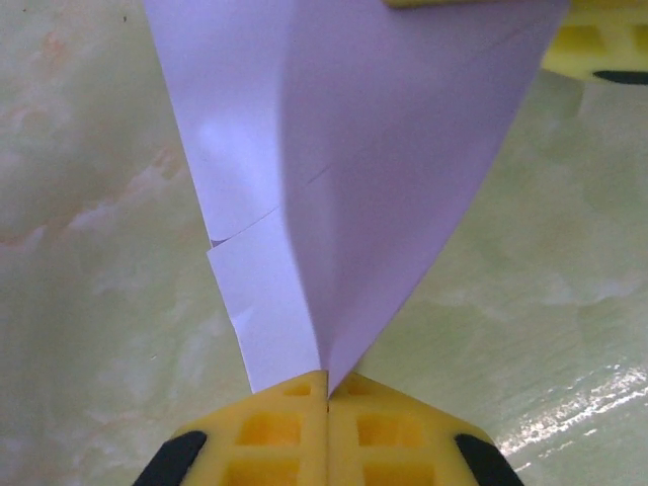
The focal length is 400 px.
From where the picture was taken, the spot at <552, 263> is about 102 millimeters away.
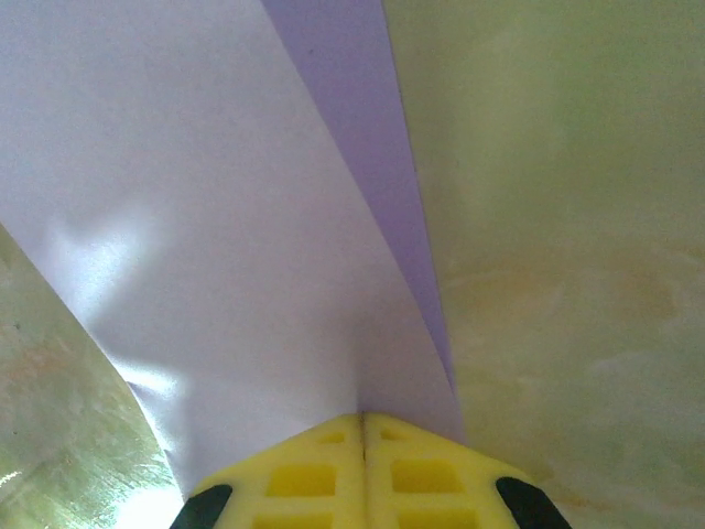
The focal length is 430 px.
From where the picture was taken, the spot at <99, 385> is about 148 millimeters away.
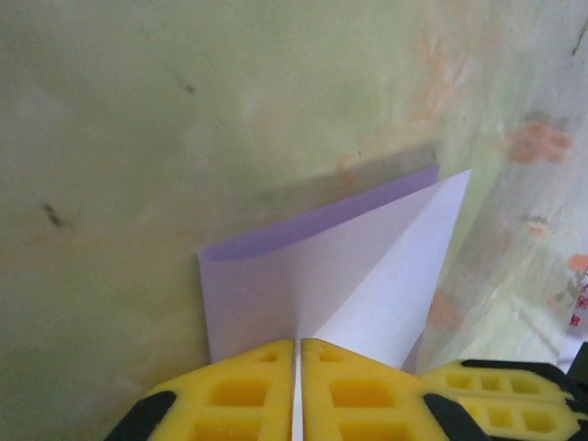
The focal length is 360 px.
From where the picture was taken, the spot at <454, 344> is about 195 millimeters away.
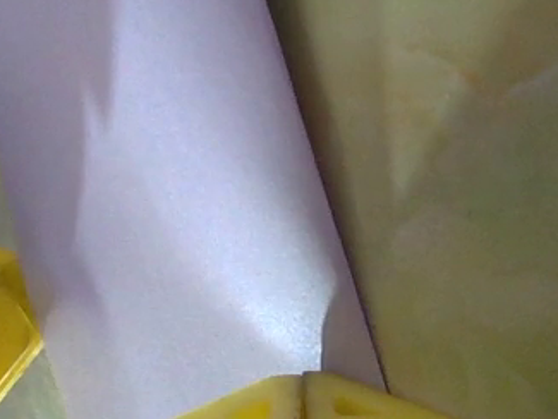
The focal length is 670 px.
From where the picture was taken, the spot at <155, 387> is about 140 millimeters away.
